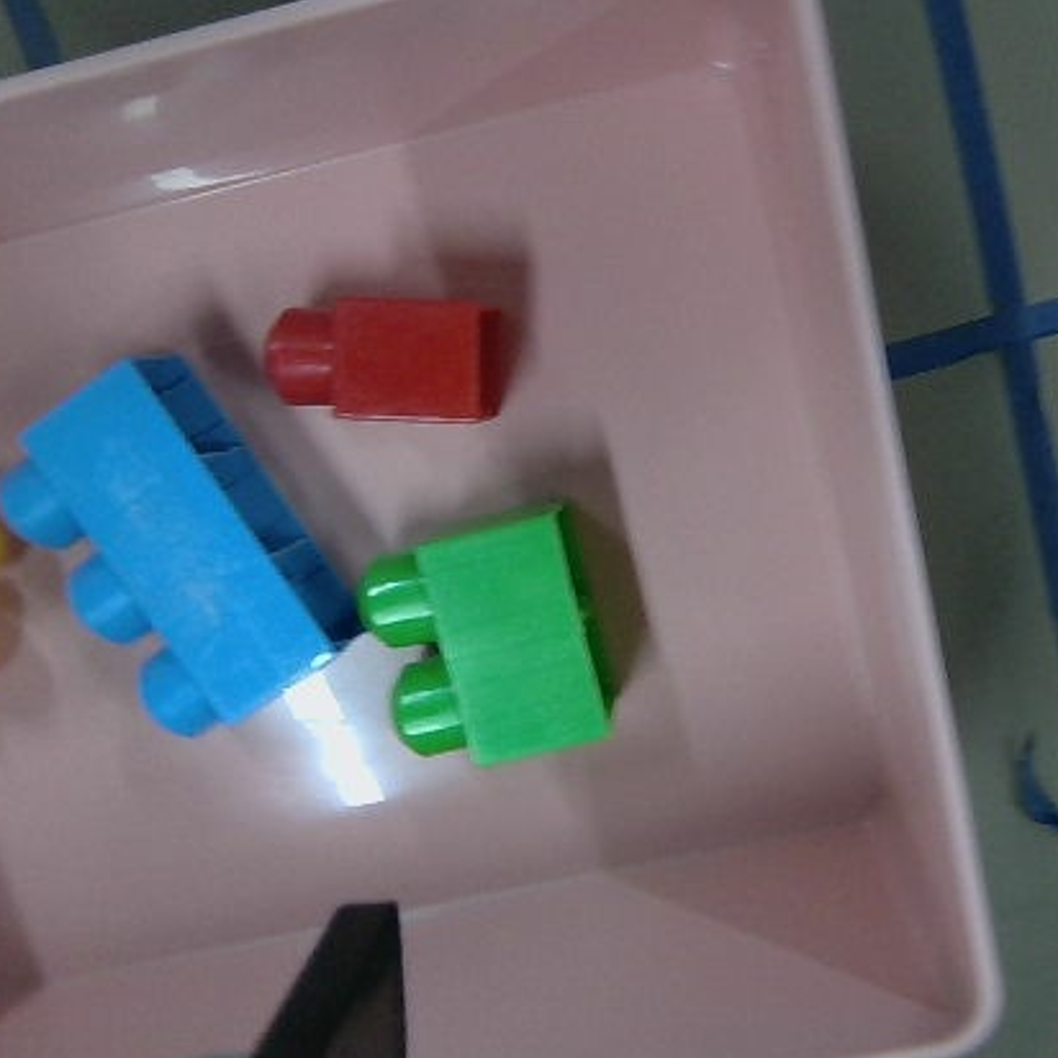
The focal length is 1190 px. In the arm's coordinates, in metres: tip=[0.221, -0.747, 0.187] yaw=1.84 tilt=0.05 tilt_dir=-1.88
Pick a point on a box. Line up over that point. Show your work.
Box: at (576, 132)
Where the gripper would land: (741, 639)
Offset right in the image ~ -0.043 m
Offset up in the image ~ 0.144 m
Image right, in the arm's axes = (cos(yaw), sin(yaw)) = (cos(1.84), sin(1.84)) = (-0.266, 0.964)
Image up, in the arm's axes = (-sin(yaw), cos(yaw)) = (-0.964, -0.266)
Move = offset right * image right + offset up * image up = -0.043 * (-0.266, 0.964) + 0.144 * (-0.964, -0.266) = (-0.127, -0.080) m
Target = tip + move = (0.221, -0.747) + (-0.127, -0.080) = (0.094, -0.827) m
Distance to move = sqrt((-0.127)**2 + (-0.080)**2) = 0.150 m
Already lined up (within 0.02 m)? 0.150 >= 0.02, so no
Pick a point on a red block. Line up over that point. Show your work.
Red block: at (371, 358)
Where the gripper would land: (741, 639)
Offset right in the image ~ -0.095 m
Offset up in the image ~ 0.082 m
Image right, in the arm's axes = (cos(yaw), sin(yaw)) = (cos(1.84), sin(1.84)) = (-0.266, 0.964)
Image up, in the arm's axes = (-sin(yaw), cos(yaw)) = (-0.964, -0.266)
Move = offset right * image right + offset up * image up = -0.095 * (-0.266, 0.964) + 0.082 * (-0.964, -0.266) = (-0.054, -0.113) m
Target = tip + move = (0.221, -0.747) + (-0.054, -0.113) = (0.167, -0.860) m
Distance to move = sqrt((-0.054)**2 + (-0.113)**2) = 0.125 m
Already lined up (within 0.02 m)? 0.125 >= 0.02, so no
